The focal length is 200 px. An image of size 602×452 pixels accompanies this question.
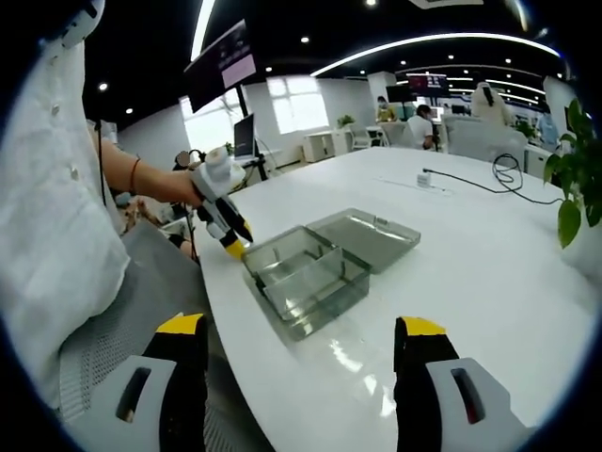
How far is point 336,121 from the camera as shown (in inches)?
208.82

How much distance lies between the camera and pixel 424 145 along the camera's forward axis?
170.7cm

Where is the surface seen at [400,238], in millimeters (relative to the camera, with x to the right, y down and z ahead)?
(155, 14, 287)

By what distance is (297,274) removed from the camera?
233 mm

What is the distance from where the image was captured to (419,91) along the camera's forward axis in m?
1.808

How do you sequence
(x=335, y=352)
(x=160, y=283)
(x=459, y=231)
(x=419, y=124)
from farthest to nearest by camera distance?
1. (x=419, y=124)
2. (x=459, y=231)
3. (x=160, y=283)
4. (x=335, y=352)

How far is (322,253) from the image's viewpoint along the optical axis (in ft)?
1.022

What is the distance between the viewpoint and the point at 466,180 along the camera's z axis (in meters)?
0.472

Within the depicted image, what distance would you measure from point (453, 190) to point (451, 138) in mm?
1381

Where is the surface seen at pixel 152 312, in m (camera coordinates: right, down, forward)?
(-0.191, 0.105, 0.186)

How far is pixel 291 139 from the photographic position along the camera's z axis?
500.3 cm

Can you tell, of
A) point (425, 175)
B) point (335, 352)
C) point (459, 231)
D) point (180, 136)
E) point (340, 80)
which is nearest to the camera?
point (335, 352)

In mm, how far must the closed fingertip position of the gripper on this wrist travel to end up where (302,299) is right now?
132

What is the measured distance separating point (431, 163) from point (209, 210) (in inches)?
33.61

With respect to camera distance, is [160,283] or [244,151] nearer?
[160,283]

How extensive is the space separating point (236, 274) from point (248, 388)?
0.693 feet

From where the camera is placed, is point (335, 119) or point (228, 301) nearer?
point (228, 301)

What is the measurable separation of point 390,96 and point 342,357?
170.26 inches

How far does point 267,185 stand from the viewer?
0.847 m

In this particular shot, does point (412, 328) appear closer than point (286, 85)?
Yes

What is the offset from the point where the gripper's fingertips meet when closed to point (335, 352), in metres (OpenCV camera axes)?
(0.031, 0.067, 0.053)

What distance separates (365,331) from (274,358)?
0.105 m

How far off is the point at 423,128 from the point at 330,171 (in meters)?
1.696

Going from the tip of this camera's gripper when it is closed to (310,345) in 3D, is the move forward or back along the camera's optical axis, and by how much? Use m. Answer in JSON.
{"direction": "forward", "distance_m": 0.068}

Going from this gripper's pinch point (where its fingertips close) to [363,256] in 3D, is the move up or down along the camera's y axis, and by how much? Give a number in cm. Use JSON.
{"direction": "up", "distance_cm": 2.4}

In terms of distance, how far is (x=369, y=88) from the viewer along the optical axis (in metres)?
5.283

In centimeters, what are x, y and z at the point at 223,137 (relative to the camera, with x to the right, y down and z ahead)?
(-192.5, -225.8, 424.8)
